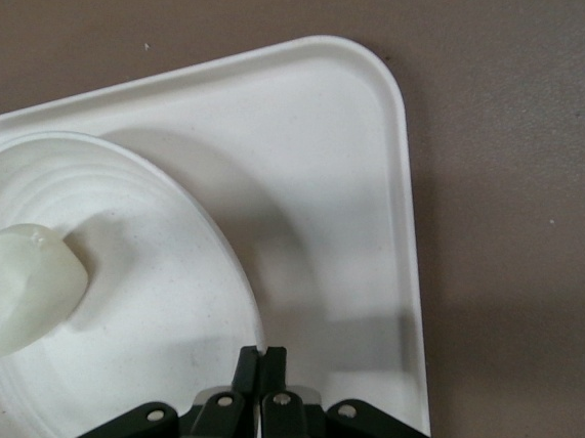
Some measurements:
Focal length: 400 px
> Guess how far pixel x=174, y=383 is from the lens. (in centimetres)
approximately 19.1cm
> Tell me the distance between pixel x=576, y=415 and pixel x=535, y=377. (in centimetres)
approximately 1.9cm
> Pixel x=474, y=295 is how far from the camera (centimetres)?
approximately 15.2cm
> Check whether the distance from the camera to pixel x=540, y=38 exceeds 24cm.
no
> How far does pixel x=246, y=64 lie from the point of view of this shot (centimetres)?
approximately 16.6cm
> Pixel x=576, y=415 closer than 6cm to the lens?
no
